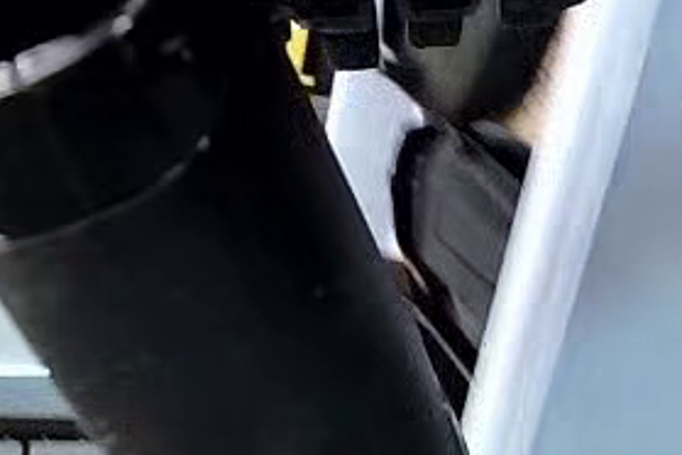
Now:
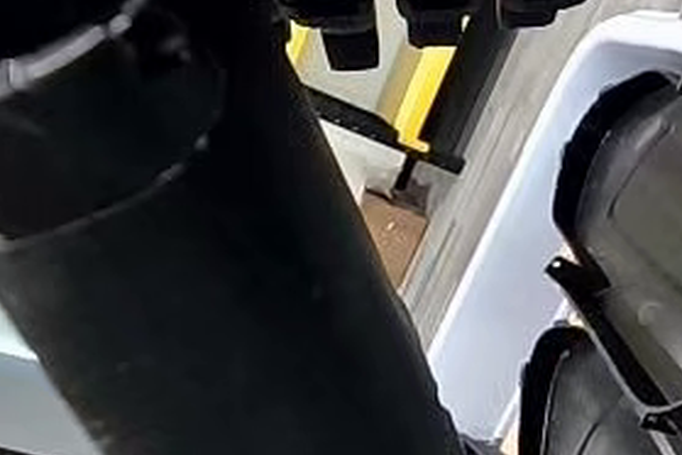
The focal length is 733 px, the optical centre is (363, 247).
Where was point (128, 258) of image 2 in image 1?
on the gripper
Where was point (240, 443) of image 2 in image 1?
on the gripper
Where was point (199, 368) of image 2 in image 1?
on the gripper
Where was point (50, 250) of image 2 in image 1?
on the gripper
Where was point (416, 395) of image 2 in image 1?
on the gripper
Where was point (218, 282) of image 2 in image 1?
on the gripper
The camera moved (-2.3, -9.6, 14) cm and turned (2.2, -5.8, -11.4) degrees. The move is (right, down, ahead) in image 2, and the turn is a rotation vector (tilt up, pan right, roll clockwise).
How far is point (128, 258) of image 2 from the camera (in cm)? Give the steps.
Same point in image 1: it moves with the camera, so can't triangulate
Depth ~ 6.1 cm
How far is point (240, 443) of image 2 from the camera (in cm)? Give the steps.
Same point in image 1: it moves with the camera, so can't triangulate
Depth ~ 7.1 cm
